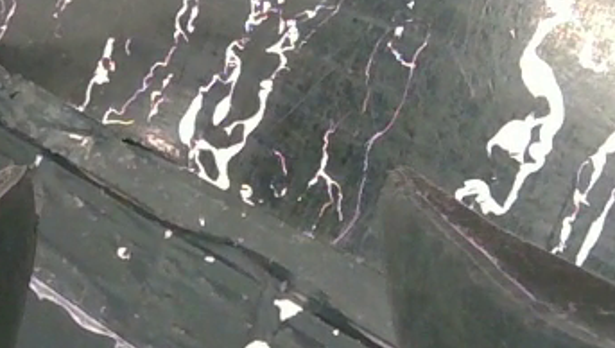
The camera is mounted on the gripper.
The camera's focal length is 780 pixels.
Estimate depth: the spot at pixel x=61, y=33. Roughly 42.9cm from the viewpoint.
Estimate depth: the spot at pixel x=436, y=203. Roughly 12.4cm from the viewpoint.
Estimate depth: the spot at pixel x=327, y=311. Roughly 37.1cm from the viewpoint.
